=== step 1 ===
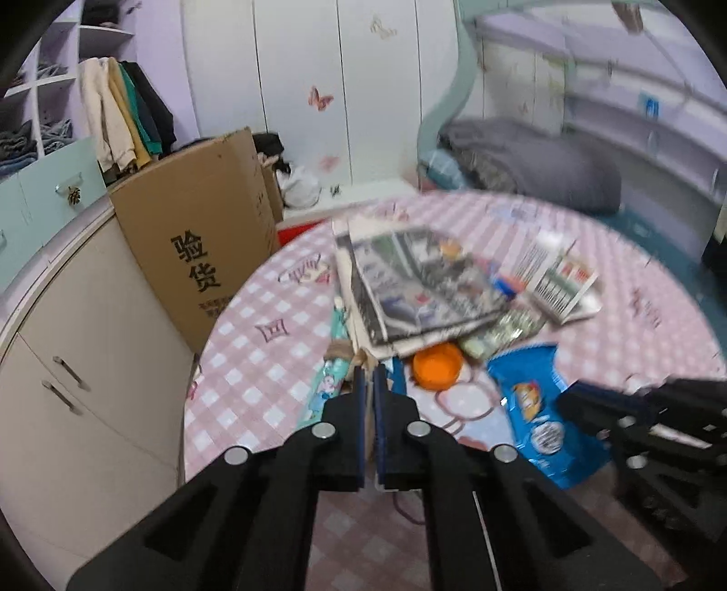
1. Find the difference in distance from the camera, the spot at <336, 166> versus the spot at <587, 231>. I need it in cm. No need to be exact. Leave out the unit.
102
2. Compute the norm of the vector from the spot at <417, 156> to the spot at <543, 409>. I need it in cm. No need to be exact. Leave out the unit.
151
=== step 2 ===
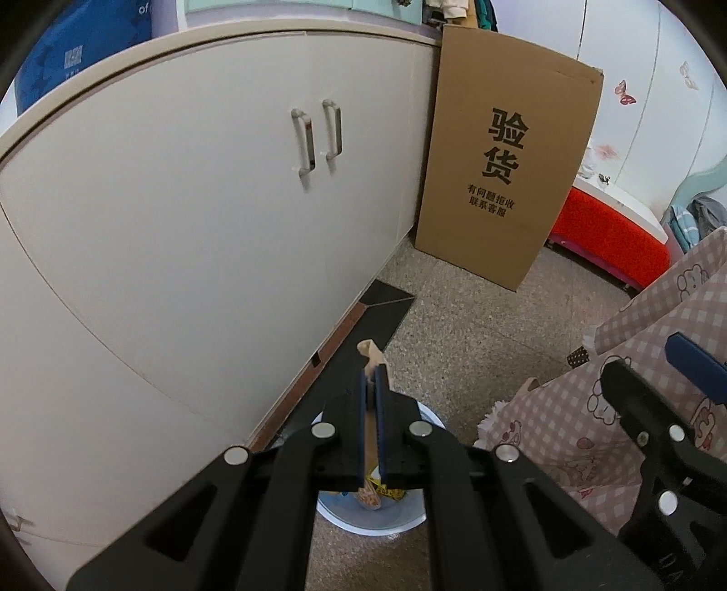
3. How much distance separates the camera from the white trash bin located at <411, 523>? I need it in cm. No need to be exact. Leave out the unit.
31
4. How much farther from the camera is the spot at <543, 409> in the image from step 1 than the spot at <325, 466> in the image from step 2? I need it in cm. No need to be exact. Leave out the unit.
6
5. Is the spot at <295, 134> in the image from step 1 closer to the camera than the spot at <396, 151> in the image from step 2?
No.
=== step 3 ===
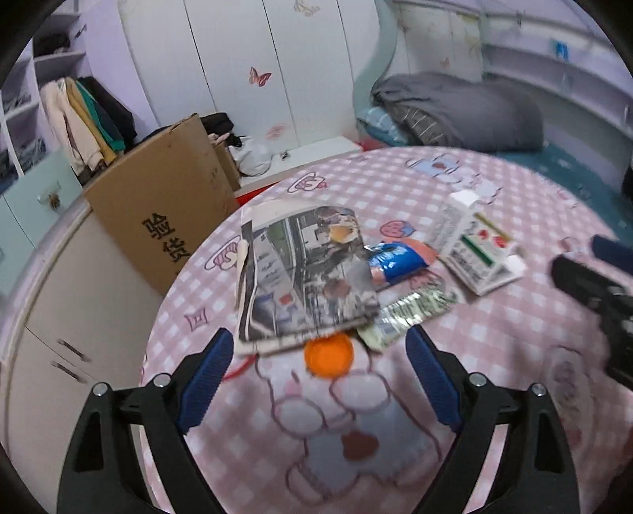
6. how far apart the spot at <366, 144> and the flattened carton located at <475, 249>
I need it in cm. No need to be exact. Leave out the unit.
134
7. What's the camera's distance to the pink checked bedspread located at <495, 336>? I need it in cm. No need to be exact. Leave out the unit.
13
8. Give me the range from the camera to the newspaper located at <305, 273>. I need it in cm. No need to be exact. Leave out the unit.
16
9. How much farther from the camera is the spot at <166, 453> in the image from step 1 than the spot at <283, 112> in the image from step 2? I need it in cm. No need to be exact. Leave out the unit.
34
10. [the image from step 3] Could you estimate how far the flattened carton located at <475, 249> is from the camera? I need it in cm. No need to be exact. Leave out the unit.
15
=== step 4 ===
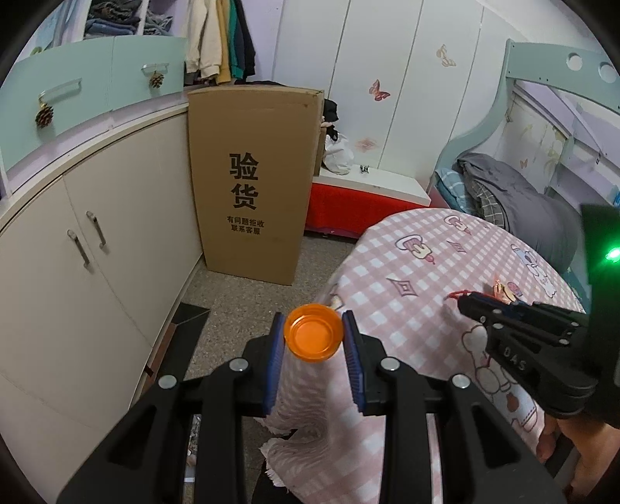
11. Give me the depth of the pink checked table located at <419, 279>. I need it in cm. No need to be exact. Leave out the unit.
23
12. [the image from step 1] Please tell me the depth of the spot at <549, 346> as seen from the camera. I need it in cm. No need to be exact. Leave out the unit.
14
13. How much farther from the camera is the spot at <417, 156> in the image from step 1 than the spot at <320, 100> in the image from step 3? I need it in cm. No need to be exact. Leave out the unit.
21
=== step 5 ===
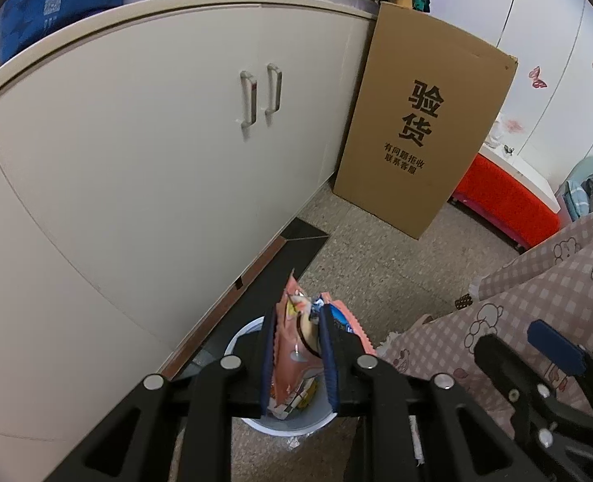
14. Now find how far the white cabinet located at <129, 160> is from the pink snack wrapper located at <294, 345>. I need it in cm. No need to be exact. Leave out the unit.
28
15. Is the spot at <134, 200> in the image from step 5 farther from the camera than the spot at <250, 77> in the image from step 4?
No.
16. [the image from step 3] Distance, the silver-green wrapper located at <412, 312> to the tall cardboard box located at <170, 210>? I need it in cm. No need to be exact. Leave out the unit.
79
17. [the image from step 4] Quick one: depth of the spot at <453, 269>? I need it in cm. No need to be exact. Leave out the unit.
25
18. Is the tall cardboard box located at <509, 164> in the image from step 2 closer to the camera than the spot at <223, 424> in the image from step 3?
No.
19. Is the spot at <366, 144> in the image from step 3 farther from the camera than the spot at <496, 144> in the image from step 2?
Yes.
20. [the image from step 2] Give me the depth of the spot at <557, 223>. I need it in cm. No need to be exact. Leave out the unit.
97
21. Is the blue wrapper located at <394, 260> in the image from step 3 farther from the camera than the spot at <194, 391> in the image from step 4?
Yes.
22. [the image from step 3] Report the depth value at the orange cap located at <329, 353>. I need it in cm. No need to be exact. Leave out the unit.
14
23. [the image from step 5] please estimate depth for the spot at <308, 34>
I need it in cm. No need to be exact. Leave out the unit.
37
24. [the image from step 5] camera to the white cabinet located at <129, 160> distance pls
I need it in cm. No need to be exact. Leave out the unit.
24
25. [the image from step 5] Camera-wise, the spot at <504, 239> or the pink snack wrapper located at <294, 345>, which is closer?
pink snack wrapper located at <294, 345>
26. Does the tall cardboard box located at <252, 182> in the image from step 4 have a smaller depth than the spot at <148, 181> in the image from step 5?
No.
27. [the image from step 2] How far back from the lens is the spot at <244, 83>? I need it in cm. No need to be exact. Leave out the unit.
20
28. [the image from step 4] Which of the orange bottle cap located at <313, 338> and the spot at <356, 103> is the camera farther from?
spot at <356, 103>
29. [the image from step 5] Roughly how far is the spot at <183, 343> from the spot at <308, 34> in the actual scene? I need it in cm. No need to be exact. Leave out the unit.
79
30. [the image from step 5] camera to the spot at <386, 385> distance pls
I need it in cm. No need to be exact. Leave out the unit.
6
